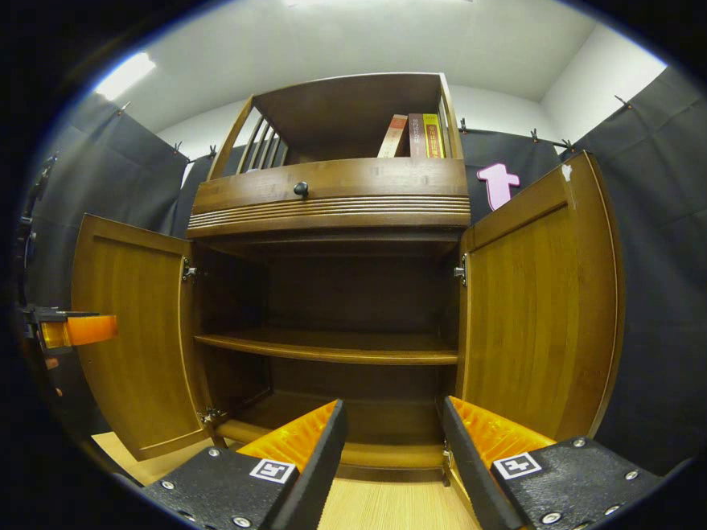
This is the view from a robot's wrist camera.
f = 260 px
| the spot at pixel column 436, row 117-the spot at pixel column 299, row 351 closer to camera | spot at pixel column 299, row 351 |
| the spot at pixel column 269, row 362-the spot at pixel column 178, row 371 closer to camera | spot at pixel column 178, row 371 |
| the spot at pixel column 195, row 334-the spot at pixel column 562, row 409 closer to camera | spot at pixel column 562, row 409 |
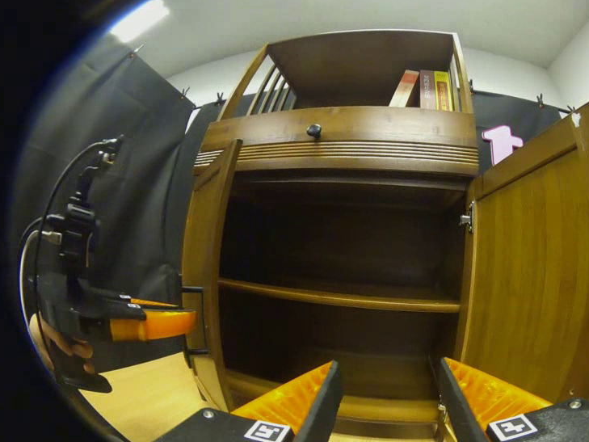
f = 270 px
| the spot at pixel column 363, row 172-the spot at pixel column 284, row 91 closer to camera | spot at pixel column 363, row 172 |
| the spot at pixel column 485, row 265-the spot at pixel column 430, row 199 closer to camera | spot at pixel column 485, row 265 |
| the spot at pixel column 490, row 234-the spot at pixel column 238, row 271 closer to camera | spot at pixel column 490, row 234 |
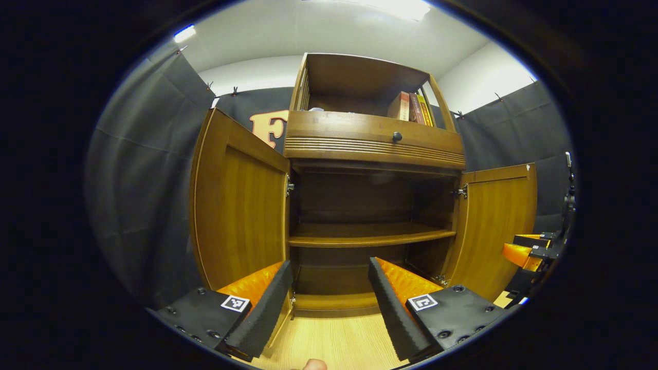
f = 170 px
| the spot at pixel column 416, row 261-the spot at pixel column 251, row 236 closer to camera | spot at pixel column 251, row 236 |
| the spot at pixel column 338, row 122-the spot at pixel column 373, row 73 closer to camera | spot at pixel column 338, row 122 |
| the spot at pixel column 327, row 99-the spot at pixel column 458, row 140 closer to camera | spot at pixel column 458, row 140 |
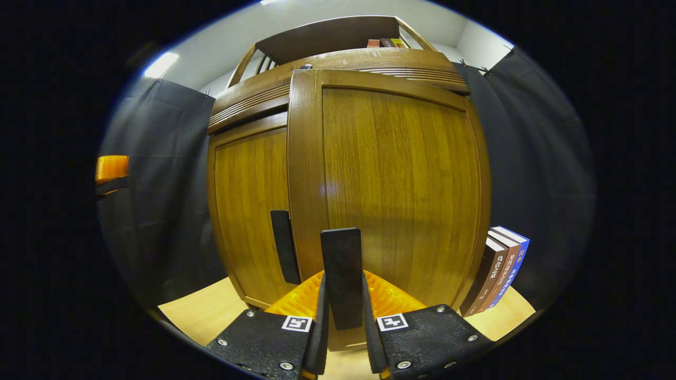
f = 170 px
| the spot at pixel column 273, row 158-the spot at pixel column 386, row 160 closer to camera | spot at pixel column 386, row 160 |
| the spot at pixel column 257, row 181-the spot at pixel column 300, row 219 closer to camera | spot at pixel column 300, row 219 |
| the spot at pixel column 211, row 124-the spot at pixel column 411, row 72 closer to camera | spot at pixel column 411, row 72 |
